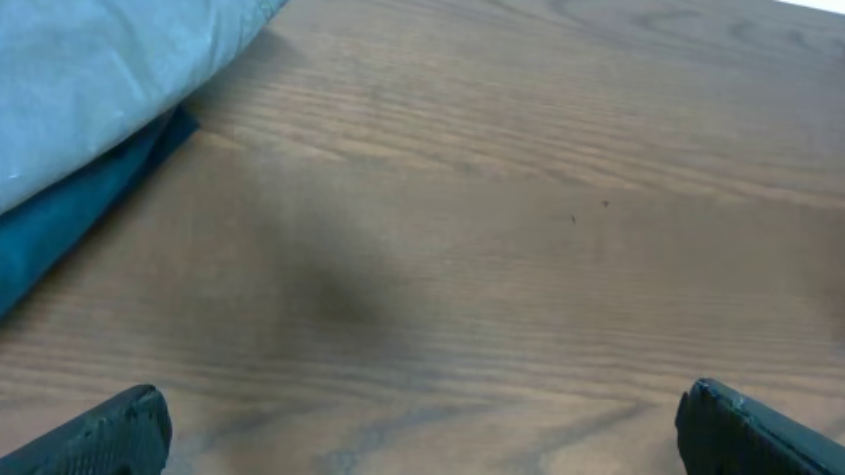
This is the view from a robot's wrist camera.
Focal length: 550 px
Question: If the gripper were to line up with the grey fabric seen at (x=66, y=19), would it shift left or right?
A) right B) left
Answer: B) left

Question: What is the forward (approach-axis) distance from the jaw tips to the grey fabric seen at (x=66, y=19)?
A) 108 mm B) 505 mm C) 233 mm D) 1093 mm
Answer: C) 233 mm

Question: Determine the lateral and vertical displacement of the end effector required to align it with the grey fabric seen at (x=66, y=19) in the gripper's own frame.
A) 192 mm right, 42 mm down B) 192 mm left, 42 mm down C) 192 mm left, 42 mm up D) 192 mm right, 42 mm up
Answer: C) 192 mm left, 42 mm up

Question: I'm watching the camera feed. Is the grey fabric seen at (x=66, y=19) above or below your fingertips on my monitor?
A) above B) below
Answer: A) above

